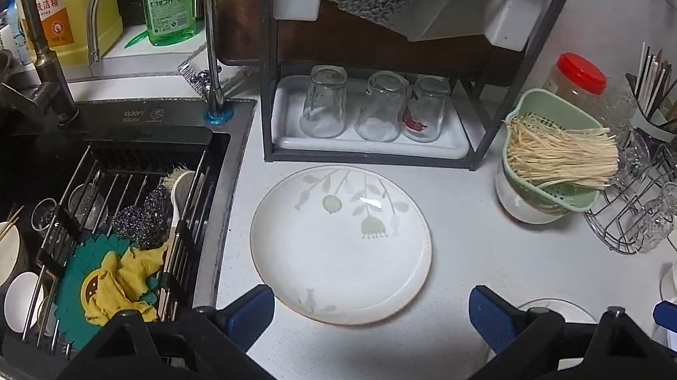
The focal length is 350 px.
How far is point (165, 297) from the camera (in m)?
0.334
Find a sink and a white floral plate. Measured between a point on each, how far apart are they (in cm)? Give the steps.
Sink: pixel (117, 139), depth ≈ 40.7 cm
White floral plate: pixel (341, 242), depth ≈ 37.9 cm
Difference across the image ≈ 36.8 cm
Depth difference = 40.7 − 37.9 = 2.8 cm
Straight-line distance = √(difference across the image² + depth difference²) = √(36.8² + 2.8²) = 36.9 cm
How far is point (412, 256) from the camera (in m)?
0.367
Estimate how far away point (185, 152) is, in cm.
43.2
